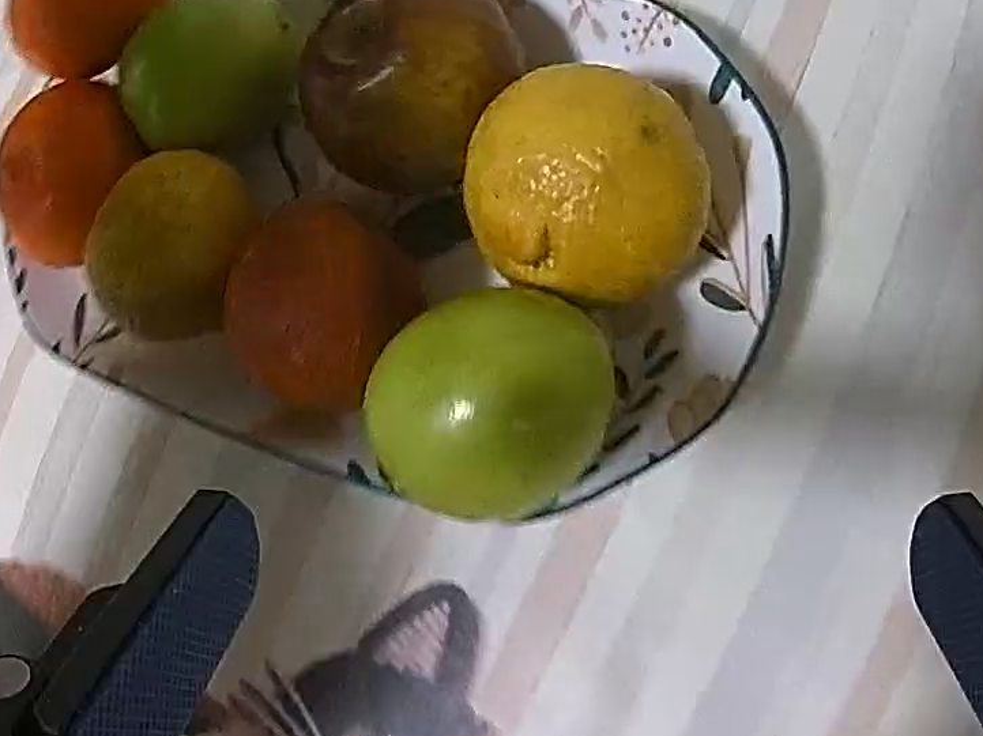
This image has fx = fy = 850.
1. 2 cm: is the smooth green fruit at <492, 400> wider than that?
Yes.
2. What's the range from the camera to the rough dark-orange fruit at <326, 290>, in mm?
Maybe 201 mm.
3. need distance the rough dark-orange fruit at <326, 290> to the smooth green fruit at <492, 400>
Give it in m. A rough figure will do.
Best guess: 0.05 m.
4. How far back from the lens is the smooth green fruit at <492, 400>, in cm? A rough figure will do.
I'd estimate 18 cm.
